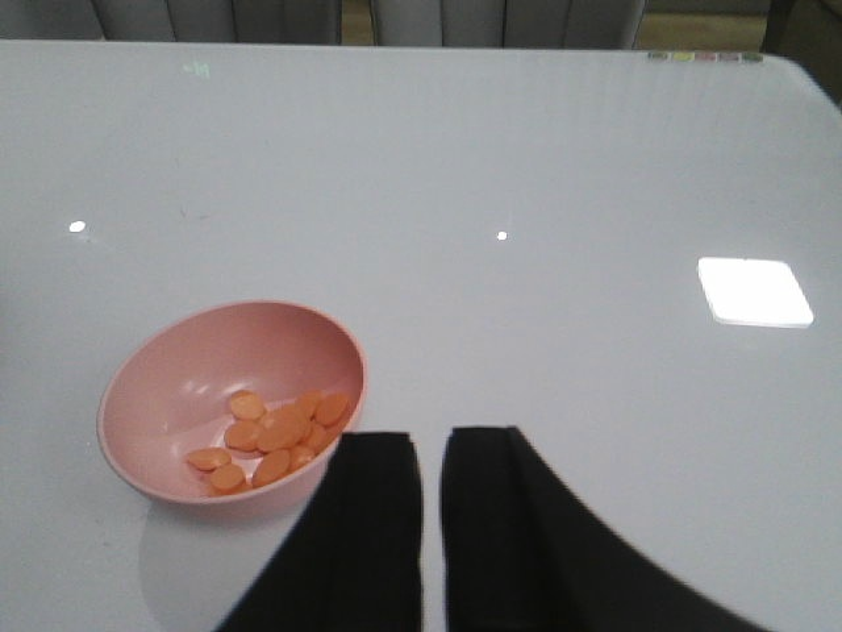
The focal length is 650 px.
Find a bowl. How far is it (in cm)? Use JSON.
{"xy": [276, 349], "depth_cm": 40.0}
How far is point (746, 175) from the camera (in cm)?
58.9
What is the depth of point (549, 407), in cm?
39.7
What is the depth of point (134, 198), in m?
0.581
